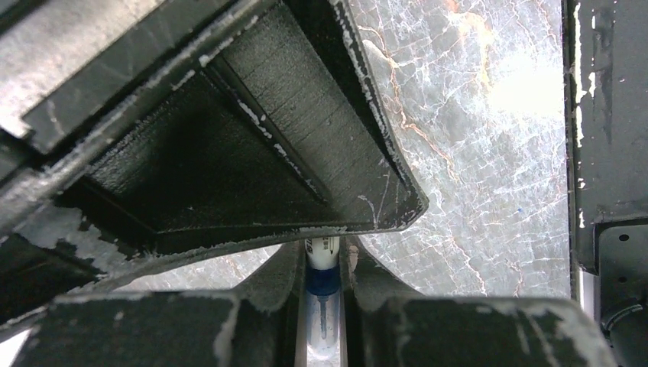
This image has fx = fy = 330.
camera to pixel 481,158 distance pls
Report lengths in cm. 26.2
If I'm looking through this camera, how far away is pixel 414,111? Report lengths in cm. 26.1
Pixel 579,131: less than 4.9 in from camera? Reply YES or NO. NO
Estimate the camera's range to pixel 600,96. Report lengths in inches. 8.7
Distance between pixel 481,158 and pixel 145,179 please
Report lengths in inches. 10.0
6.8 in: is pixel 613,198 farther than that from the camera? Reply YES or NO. YES
